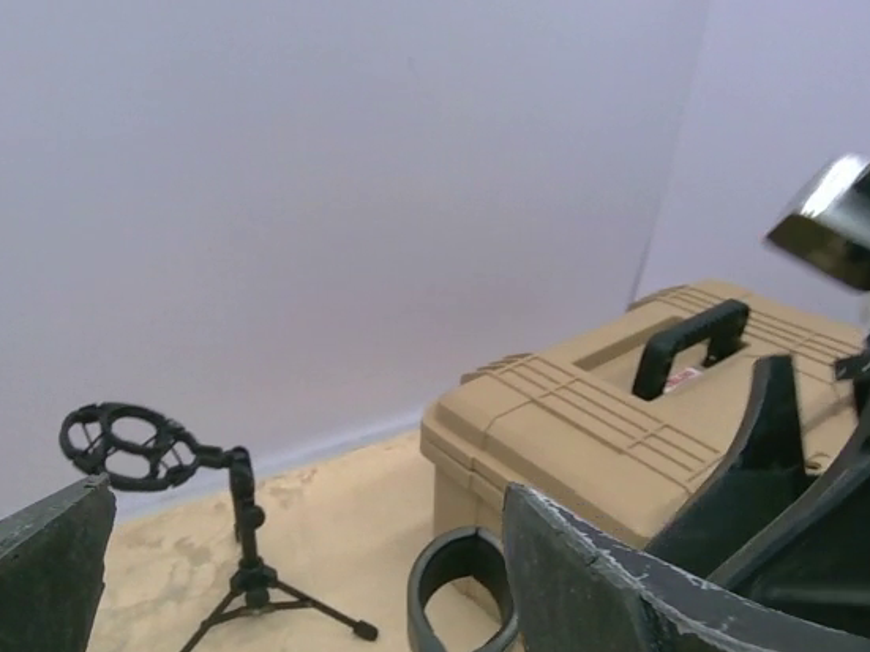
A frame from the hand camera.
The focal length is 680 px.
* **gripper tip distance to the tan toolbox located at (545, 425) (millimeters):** 416
